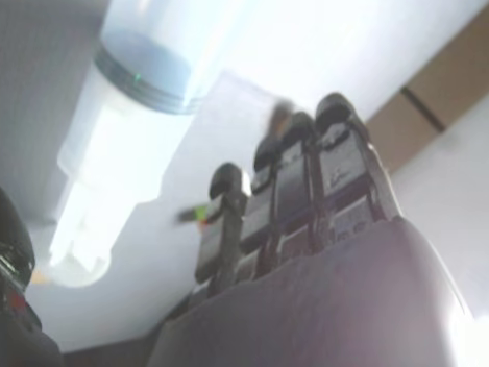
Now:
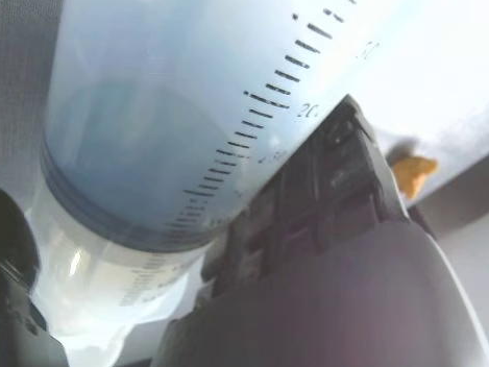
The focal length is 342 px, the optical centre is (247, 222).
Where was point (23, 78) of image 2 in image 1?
[2, 4]
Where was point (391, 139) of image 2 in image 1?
[271, 97]
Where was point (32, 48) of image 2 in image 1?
out of view
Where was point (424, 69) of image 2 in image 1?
[280, 38]
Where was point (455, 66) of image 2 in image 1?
[302, 38]
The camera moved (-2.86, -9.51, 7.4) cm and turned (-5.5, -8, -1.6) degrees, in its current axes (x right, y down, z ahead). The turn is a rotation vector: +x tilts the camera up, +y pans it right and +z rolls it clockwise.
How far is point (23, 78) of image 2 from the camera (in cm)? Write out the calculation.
In image 1: (2, 4)
Lens distortion: small
With the camera's turn undone = (2, 4) rotated by (5.5, 8, 1.6) degrees = (61, -30)
Parallax in y = -30 - 78 = -108 px
Pixels from centre = -30 - 222 = -252 px
Depth = (focal length · move down - pixels from centre · move ahead) / parallax = (342 · (-9.51) - (-252) · 7.4) / (-108) = (-3252.42 - (-1864.8)) / (-108) = -1387.62 / (-108) = 12.8 cm
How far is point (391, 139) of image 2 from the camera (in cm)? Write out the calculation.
In image 1: (271, 97)
Lens distortion: small
With the camera's turn undone = (271, 97) rotated by (5.5, 8, 1.6) degrees = (326, 57)
Parallax in y = 57 - 139 = -82 px
Pixels from centre = 57 - 222 = -165 px
Depth = (focal length · move down - pixels from centre · move ahead) / parallax = (342 · (-9.51) - (-165) · 7.4) / (-82) = (-3252.42 - (-1221)) / (-82) = -2031.42 / (-82) = 24.8 cm
